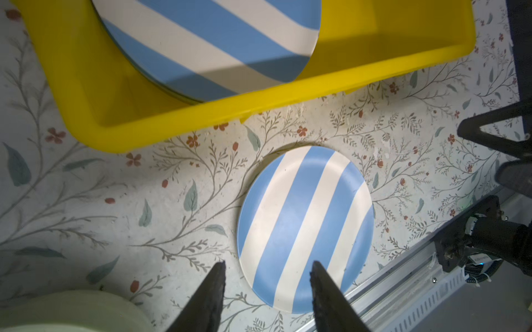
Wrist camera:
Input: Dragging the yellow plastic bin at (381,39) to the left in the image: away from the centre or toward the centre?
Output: Toward the centre
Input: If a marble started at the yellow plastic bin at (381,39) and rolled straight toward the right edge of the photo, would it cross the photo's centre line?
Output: No
